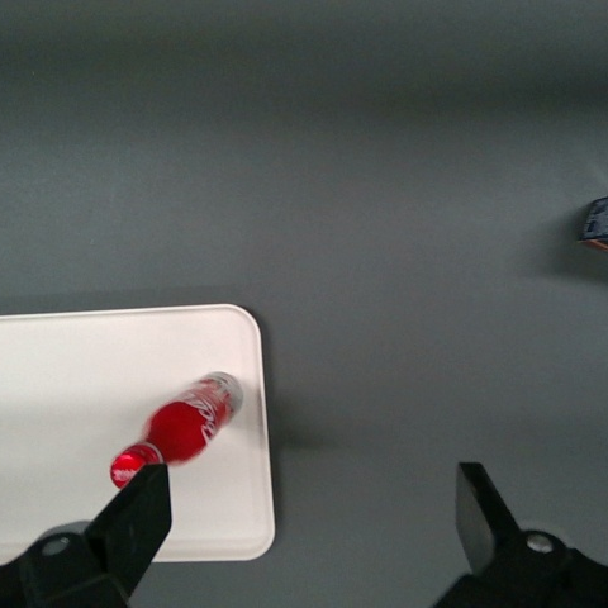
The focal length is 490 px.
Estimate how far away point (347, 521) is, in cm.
50.1
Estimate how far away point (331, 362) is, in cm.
48.8
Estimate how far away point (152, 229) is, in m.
0.483
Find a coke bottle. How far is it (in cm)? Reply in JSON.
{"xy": [188, 424], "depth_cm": 37.6}
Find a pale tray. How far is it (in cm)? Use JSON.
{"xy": [42, 394], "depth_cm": 50.1}
